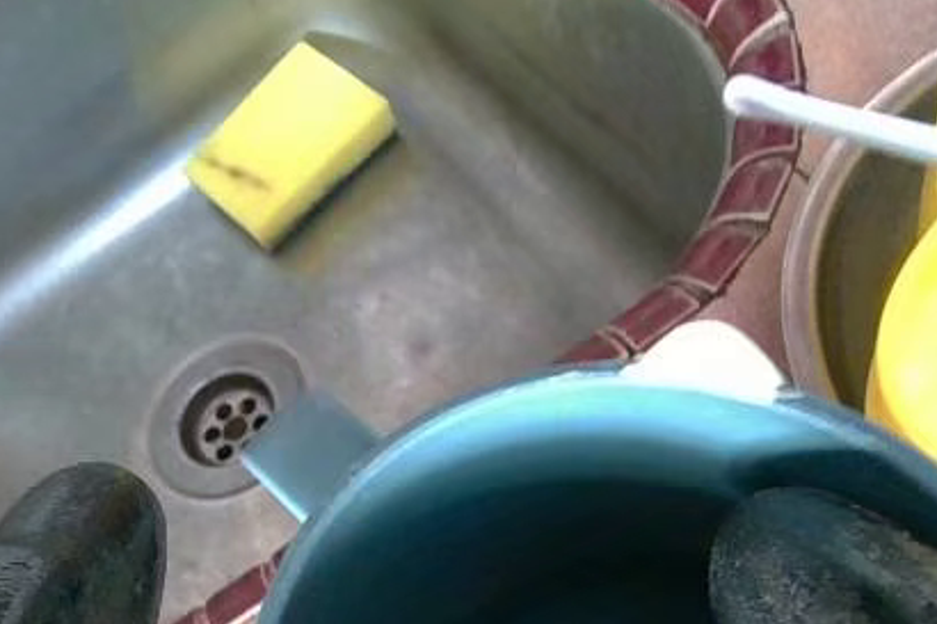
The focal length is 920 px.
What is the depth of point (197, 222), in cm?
48.9
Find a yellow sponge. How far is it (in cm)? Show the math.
Location: (302, 131)
Edge pixels: (228, 213), (354, 77)
Apparent span = sqrt((354 - 228)^2 + (213 - 77)^2) = 185 px
Real span: about 9.1 cm
Distance = focal length * real span / apparent span = 920 * 9.1 / 185 = 45.3 cm
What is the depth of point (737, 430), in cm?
9.8
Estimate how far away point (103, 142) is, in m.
0.463
